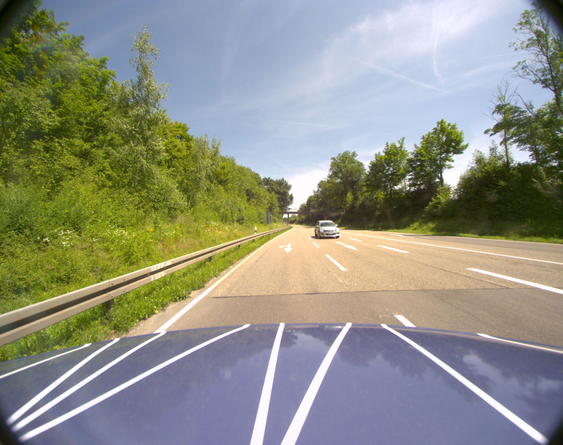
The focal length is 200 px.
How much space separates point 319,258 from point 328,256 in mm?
688

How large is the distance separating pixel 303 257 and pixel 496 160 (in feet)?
89.9

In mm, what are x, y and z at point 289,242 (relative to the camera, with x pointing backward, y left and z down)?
(-16954, -558, 1512)

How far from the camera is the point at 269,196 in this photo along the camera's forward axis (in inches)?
2401

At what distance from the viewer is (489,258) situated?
777 cm

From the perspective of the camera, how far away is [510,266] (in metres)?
6.44

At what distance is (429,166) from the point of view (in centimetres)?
2927

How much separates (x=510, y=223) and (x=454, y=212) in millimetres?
6822

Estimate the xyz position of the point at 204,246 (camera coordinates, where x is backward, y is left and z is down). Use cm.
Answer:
(-1292, 512, 142)

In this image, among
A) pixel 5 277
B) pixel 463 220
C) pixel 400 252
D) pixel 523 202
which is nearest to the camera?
pixel 5 277

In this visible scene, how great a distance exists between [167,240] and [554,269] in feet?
48.0

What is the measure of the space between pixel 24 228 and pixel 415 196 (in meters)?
37.0

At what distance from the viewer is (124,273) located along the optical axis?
654cm

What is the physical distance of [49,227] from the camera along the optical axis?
652 centimetres

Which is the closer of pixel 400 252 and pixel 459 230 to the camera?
pixel 400 252

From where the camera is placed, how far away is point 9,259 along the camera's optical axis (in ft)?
15.7

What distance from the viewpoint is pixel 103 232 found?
27.1 feet

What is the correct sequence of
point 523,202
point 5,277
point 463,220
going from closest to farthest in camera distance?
1. point 5,277
2. point 523,202
3. point 463,220

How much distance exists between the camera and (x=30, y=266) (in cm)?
507

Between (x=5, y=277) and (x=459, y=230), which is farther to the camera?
(x=459, y=230)

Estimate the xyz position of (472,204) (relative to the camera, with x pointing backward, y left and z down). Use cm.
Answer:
(-2071, -1992, -210)

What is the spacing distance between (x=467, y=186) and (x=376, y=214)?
758 inches
